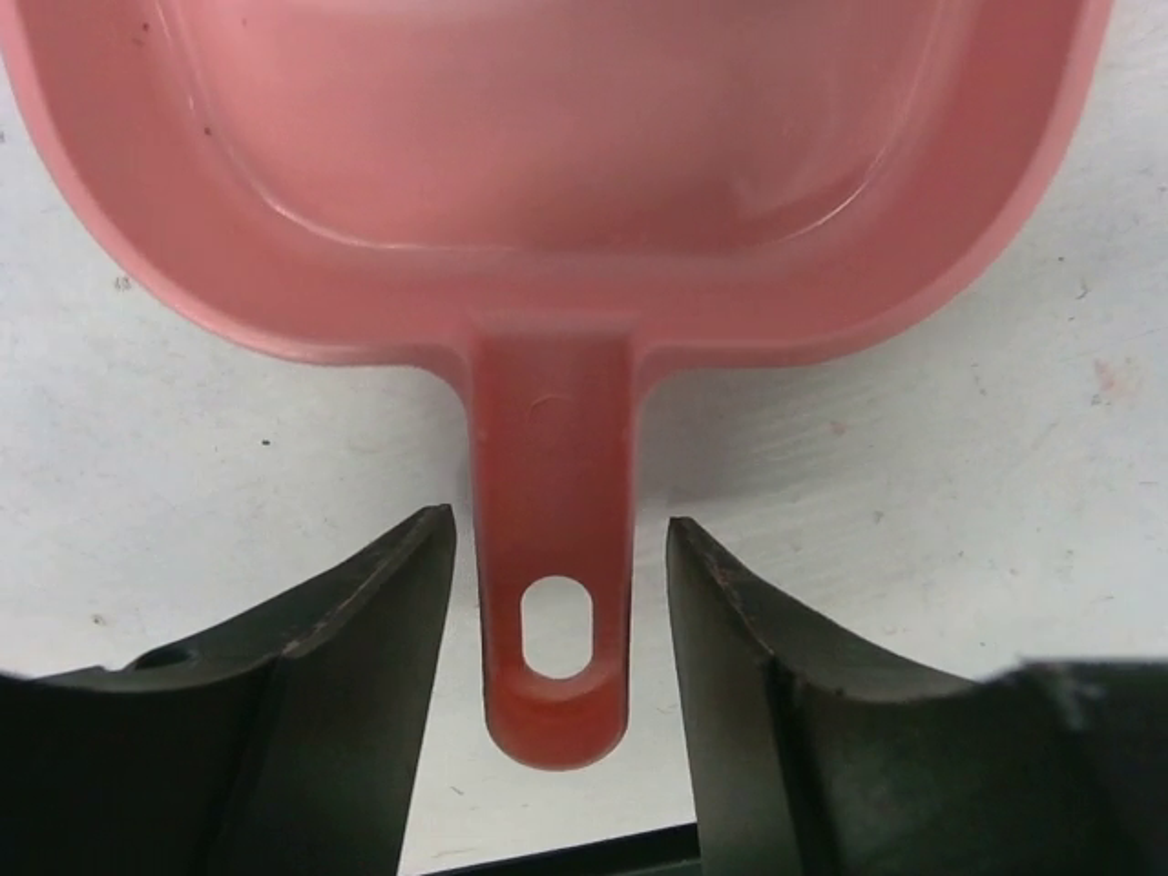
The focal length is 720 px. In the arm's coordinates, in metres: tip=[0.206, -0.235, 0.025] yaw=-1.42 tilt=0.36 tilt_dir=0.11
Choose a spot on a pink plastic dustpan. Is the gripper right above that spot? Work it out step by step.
Pink plastic dustpan: at (553, 205)
Going straight down, the gripper lands at: (556, 528)
Error right in the image ≈ 0.001 m
Error up in the image ≈ 0.064 m
Image right, in the arm's axes = (cos(yaw), sin(yaw)) = (cos(-1.42), sin(-1.42)) = (0.150, -0.989)
Image up, in the arm's axes = (-sin(yaw), cos(yaw)) = (0.989, 0.150)
Move = error right × image right + error up × image up = 0.001 × (0.150, -0.989) + 0.064 × (0.989, 0.150) = (0.063, 0.009) m
New position = tip + move = (0.206, -0.235) + (0.063, 0.009) = (0.269, -0.226) m
Distance to move = √(0.063² + 0.009²) = 0.064 m
Lined up (within 0.02 m)? 0.064 ≥ 0.02, so no
